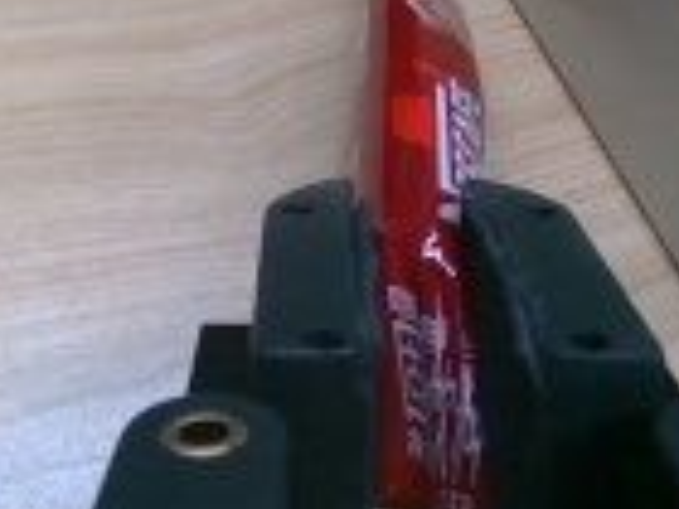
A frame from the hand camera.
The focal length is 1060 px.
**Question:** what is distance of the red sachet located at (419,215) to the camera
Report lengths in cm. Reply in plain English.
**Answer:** The red sachet located at (419,215) lies at roughly 10.8 centimeters from the camera.

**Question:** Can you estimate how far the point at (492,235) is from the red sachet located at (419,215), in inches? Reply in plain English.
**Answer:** The actual distance between the red sachet located at (419,215) and the point at (492,235) is close to 0.5 inches.

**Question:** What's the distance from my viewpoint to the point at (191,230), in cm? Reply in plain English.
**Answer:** The point at (191,230) sits 17.5 centimeters from the camera.

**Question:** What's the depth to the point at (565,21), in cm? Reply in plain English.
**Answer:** Measured from the camera, the point at (565,21) is 19.2 centimeters away.

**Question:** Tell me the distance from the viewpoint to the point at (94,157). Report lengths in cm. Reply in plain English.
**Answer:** Looking through the camera, the point at (94,157) is about 18.1 centimeters away.

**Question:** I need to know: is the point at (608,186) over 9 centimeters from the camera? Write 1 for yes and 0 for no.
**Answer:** 1

